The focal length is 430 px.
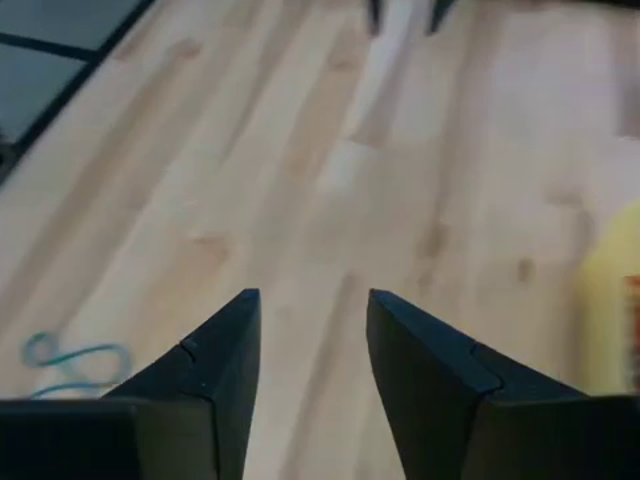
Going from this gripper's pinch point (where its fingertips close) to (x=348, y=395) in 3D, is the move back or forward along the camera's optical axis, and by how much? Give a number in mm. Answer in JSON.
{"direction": "forward", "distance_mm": 181}

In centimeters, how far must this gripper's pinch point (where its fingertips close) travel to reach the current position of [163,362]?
5.0

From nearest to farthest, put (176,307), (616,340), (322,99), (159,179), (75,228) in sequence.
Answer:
1. (616,340)
2. (176,307)
3. (75,228)
4. (159,179)
5. (322,99)

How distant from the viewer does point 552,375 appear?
0.30 metres

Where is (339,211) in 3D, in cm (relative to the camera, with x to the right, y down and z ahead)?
(1.5, -2.4, 36.4)

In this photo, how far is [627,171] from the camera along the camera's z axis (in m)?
0.39

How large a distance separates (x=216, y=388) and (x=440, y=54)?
19.05 inches

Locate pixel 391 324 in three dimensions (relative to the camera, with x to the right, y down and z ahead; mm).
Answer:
(14, 17, 90)

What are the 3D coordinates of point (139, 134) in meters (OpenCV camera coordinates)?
(-0.174, -0.102, 0.403)

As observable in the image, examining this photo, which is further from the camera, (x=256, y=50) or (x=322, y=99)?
(x=256, y=50)

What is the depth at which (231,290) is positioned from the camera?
0.33 m

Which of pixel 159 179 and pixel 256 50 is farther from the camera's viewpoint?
pixel 256 50

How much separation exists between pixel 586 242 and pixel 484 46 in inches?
9.58

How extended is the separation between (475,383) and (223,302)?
0.897 ft

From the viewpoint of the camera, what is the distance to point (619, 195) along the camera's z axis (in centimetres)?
37.9

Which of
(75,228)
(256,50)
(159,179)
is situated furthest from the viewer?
(256,50)

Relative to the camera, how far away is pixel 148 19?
0.50 m

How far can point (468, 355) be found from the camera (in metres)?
0.07

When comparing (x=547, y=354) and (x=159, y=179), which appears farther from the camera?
(x=159, y=179)

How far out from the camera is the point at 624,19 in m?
0.50

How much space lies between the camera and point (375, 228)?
0.36m

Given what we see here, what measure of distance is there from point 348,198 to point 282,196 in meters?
0.06

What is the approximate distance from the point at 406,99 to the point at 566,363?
26.6cm

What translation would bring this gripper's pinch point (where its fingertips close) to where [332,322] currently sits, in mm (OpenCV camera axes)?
(8, 41, 206)

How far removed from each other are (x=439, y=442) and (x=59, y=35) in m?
2.33

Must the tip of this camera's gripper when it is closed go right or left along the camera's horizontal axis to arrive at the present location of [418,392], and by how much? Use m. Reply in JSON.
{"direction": "right", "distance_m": 0.017}

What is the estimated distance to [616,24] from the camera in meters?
0.50
